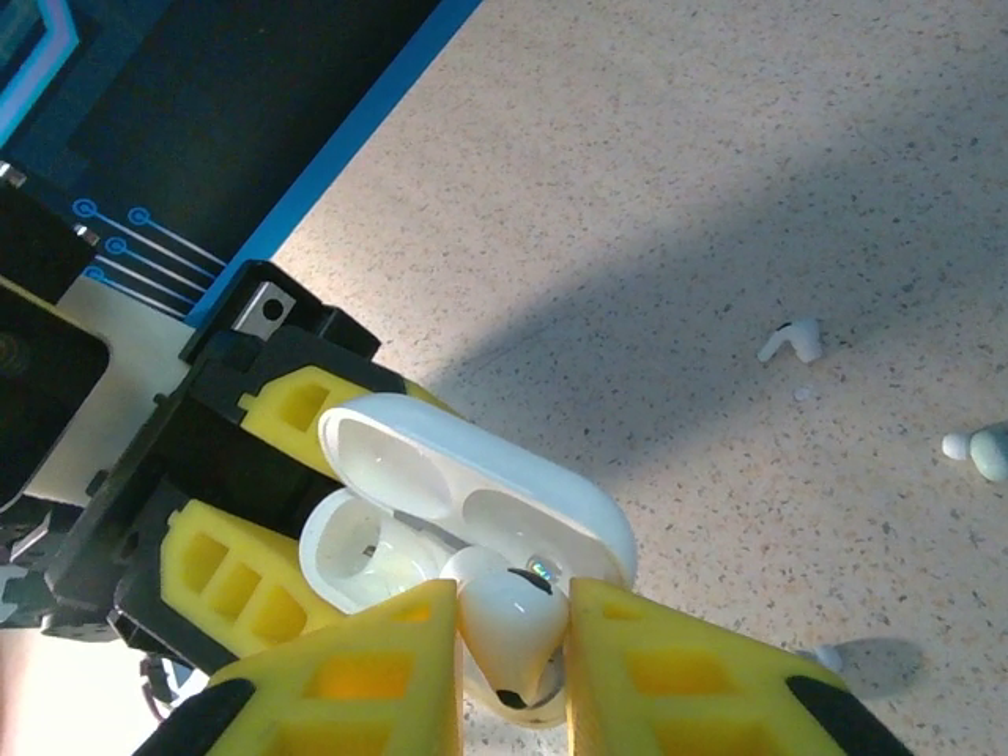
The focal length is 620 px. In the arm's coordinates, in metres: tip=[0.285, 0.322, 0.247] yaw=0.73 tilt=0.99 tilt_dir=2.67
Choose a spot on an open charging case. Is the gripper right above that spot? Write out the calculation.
Open charging case: pixel (474, 493)
Spot straight below the gripper: (515, 613)
Gap right in the image ≈ -0.005 m
Gap up in the image ≈ 0.017 m
Image right, in the arm's axes = (cos(yaw), sin(yaw)) = (cos(0.73), sin(0.73)) = (0.745, 0.667)
Image up, in the arm's axes = (-sin(yaw), cos(yaw)) = (-0.667, 0.745)
Move = gap right × image right + gap up × image up = -0.005 × (0.745, 0.667) + 0.017 × (-0.667, 0.745) = (-0.015, 0.009) m
Goal = tip + move = (0.285, 0.322) + (-0.015, 0.009) = (0.270, 0.331) m
Length of the move = √((-0.015)² + 0.009²) = 0.017 m
Lined up (within 0.02 m)? 0.017 < 0.02, so yes
